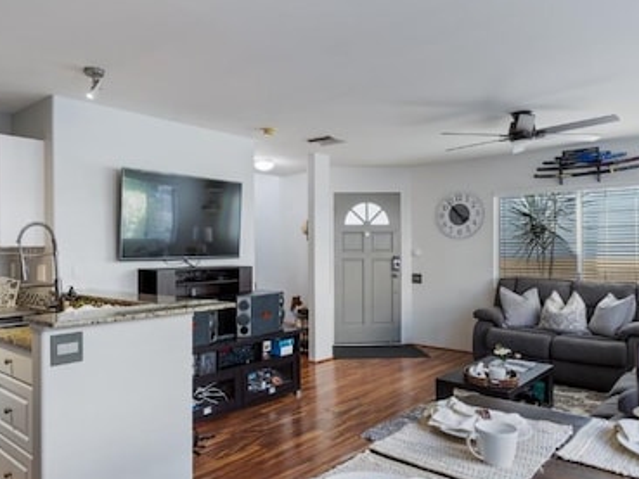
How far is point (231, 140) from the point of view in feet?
15.9

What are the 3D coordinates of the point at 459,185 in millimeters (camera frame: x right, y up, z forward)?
(1775, 688, 6603)

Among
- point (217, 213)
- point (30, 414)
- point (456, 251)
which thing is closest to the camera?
point (30, 414)

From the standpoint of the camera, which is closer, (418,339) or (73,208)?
(73,208)

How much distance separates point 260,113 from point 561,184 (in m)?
3.70

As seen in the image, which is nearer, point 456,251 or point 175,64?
point 175,64

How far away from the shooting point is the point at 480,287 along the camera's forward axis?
6.44m

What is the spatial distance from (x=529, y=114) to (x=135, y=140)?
3.19 meters

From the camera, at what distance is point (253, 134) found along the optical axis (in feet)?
15.7

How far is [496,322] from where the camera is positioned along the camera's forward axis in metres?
5.47

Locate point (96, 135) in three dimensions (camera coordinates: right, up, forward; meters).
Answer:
(-1.74, 0.81, 3.74)

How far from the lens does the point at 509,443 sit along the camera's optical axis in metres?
1.11

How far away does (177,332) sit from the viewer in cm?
251

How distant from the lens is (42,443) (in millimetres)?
1942

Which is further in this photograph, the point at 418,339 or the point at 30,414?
the point at 418,339

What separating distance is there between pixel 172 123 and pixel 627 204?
4760mm

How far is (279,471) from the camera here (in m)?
2.92

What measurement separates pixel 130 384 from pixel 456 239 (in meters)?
5.14

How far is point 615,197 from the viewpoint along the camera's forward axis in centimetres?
565

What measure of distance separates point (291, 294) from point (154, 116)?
166 inches

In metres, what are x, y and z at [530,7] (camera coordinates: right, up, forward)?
(0.98, 1.08, 2.44)

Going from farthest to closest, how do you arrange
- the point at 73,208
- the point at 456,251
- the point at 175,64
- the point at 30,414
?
the point at 456,251 → the point at 73,208 → the point at 175,64 → the point at 30,414

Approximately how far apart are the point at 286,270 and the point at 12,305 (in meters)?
4.65
